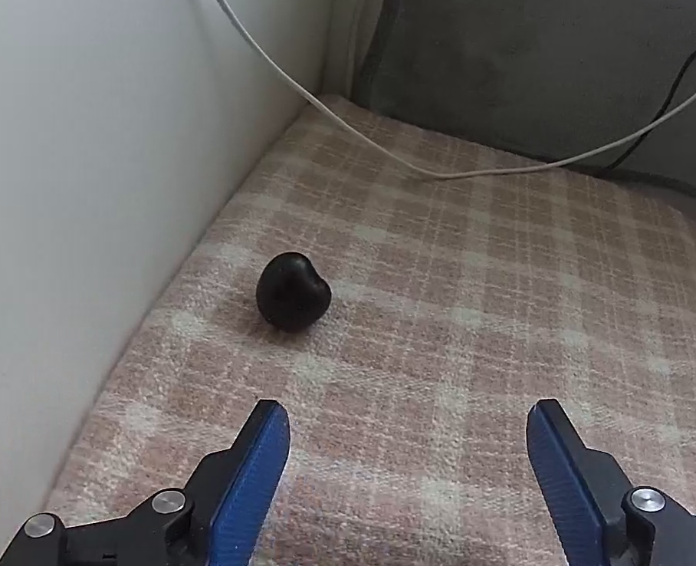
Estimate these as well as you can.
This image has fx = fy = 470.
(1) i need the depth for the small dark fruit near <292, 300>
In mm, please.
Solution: Roughly 166mm.
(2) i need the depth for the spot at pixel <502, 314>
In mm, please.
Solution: Roughly 191mm.
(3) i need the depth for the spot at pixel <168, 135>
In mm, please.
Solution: Roughly 151mm.
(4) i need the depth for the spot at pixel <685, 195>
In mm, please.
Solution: Roughly 290mm.
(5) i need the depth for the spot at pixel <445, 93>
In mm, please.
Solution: Roughly 304mm.
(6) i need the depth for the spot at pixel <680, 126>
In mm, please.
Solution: Roughly 260mm.
